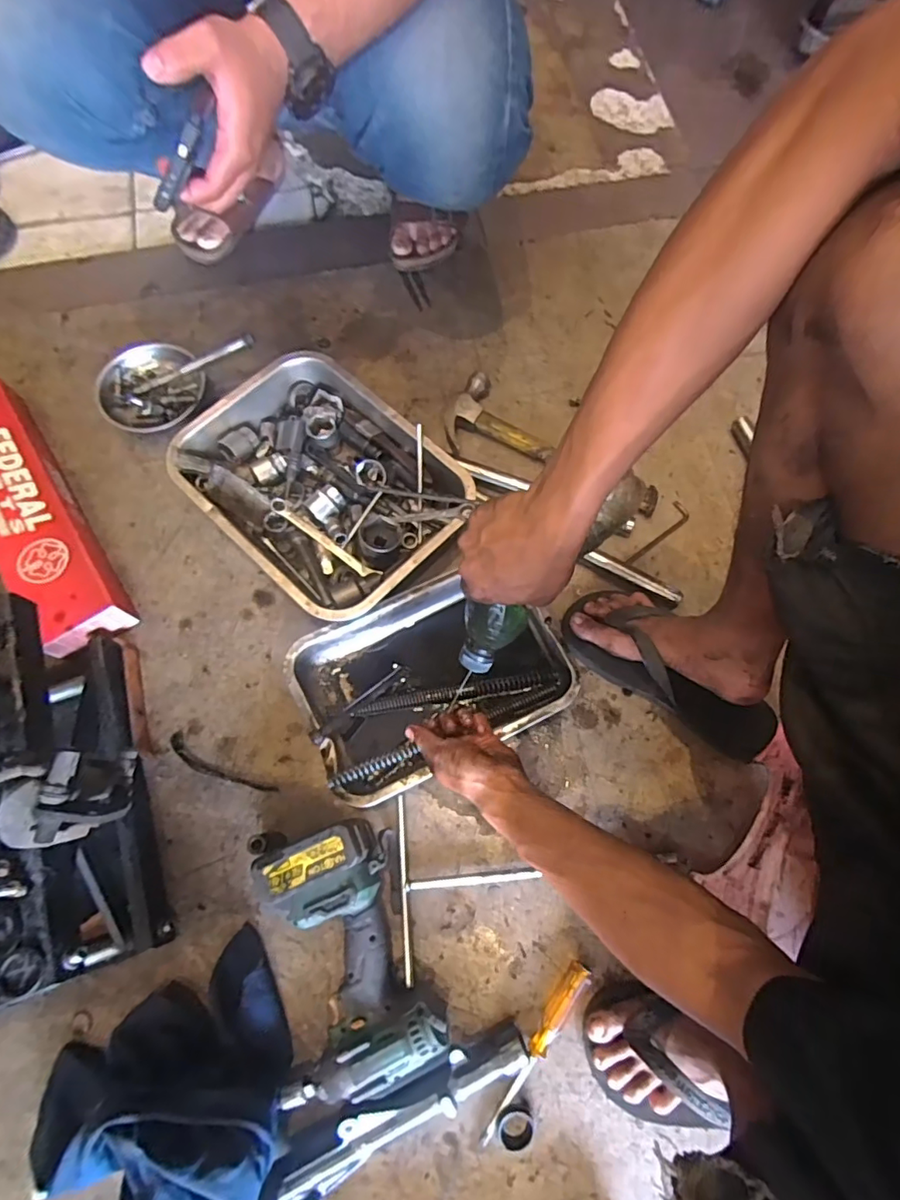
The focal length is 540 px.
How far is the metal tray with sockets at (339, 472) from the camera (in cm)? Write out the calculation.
Edges: (234, 389), (416, 571)
Physical size across the line of sight ≈ 33.5 cm
Apparent size = √((416 − 234)² + (571 − 389)²) = 257 px
Depth = focal length × physical size / apparent size = 540 × 33.5 / 257 = 70.4 cm
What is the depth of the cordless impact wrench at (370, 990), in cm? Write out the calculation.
Edges: (331, 826), (370, 1102)
Physical size across the line of sight ≈ 27.9 cm
Apparent size = √((370 − 331)² + (1102 − 826)²) = 279 px
Depth = focal length × physical size / apparent size = 540 × 27.9 / 279 = 54.0 cm
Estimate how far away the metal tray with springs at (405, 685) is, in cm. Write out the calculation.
Edges: (311, 737), (550, 626)
Physical size across the line of sight ≈ 31.2 cm
Apparent size = √((550 − 311)² + (737 − 626)²) = 264 px
Depth = focal length × physical size / apparent size = 540 × 31.2 / 264 = 63.8 cm
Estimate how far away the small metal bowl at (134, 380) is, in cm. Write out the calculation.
Edges: (95, 388), (207, 388)
Physical size across the line of sight ≈ 16.0 cm
Apparent size = 207 − 95 = 112 px
Depth = focal length × physical size / apparent size = 540 × 16.0 / 112 = 77.1 cm
